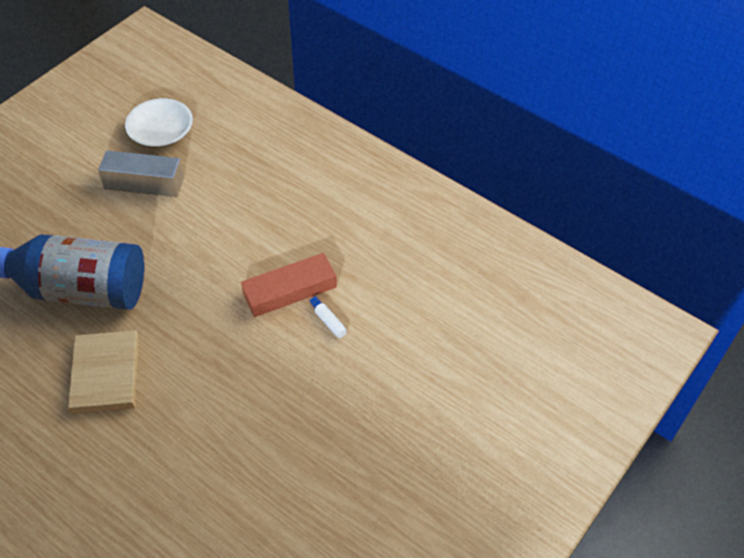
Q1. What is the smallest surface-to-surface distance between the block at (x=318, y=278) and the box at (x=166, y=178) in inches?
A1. 5.9 inches

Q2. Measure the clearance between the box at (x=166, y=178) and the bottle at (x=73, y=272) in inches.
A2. 3.9 inches

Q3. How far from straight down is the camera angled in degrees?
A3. 36°

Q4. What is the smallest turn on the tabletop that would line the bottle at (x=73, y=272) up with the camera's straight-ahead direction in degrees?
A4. 84°

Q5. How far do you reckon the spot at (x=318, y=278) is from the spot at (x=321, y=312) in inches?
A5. 1.4 inches

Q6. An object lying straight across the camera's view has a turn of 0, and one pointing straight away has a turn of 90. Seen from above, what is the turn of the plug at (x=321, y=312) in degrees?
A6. 52°

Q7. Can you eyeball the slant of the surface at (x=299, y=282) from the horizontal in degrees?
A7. 1°

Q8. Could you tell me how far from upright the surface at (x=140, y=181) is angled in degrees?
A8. 0°

